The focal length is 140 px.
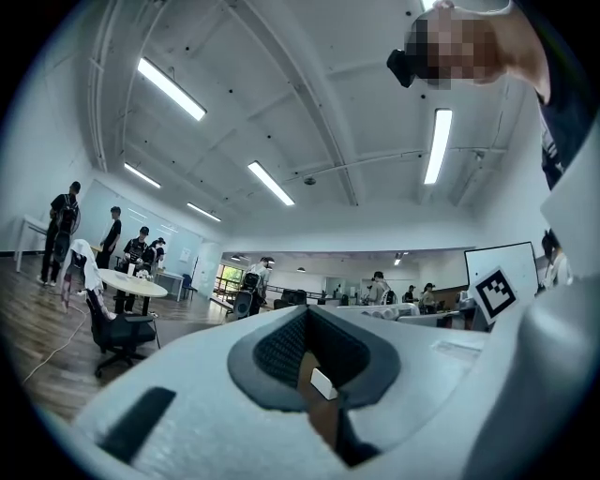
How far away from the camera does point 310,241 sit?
3837 mm

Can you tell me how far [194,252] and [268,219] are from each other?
10.304 ft

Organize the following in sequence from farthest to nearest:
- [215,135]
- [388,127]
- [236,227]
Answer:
[236,227] > [215,135] > [388,127]

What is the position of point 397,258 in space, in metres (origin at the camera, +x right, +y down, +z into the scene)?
(3.760, 0.810, 5.043)

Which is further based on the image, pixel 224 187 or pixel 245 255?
pixel 245 255

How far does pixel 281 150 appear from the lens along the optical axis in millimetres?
2643

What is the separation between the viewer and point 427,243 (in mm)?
2419

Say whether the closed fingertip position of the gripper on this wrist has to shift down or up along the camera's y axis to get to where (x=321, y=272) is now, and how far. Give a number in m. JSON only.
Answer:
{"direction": "down", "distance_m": 1.410}

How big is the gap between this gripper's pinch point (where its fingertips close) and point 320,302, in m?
3.291

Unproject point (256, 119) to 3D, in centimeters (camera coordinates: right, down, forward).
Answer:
(-84.0, -213.4, 202.9)

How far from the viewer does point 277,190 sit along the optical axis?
2576 mm

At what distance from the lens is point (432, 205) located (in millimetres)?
2578

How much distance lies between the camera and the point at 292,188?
12.060 ft

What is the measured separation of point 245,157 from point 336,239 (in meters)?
2.990

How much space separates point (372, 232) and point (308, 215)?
1.877m

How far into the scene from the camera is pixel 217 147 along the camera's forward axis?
2.681m

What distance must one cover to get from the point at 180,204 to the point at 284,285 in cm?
555.2

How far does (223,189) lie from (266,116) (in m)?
3.094

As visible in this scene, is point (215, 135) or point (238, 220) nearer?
point (215, 135)

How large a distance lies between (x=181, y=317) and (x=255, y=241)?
3.222m

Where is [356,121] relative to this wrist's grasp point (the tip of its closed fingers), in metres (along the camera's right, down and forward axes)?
(0.824, -1.875, 1.643)

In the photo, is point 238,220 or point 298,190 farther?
point 238,220

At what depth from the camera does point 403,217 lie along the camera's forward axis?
2.860 metres

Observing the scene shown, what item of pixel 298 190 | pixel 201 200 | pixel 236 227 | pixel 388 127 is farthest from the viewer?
pixel 236 227

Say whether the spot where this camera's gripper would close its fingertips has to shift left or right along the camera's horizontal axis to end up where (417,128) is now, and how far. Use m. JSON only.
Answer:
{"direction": "right", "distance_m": 1.811}

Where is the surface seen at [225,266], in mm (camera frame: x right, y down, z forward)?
(-3435, 1265, 5725)

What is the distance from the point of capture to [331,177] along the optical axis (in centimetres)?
307.9
